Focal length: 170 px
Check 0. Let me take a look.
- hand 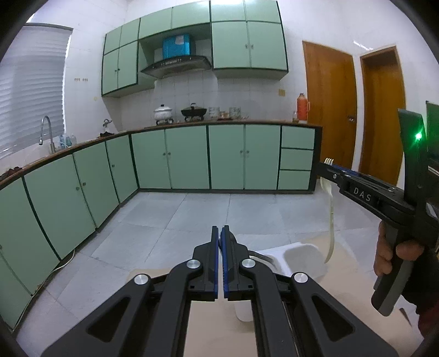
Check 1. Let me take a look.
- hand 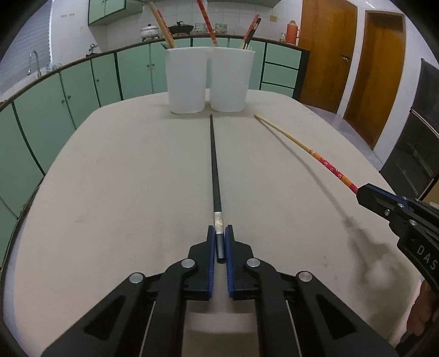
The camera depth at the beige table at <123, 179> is 0.167 meters.
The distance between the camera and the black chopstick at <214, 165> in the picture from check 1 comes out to 0.183 meters.
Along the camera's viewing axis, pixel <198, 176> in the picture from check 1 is 0.173 meters out.
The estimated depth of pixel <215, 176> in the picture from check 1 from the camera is 0.169 meters.
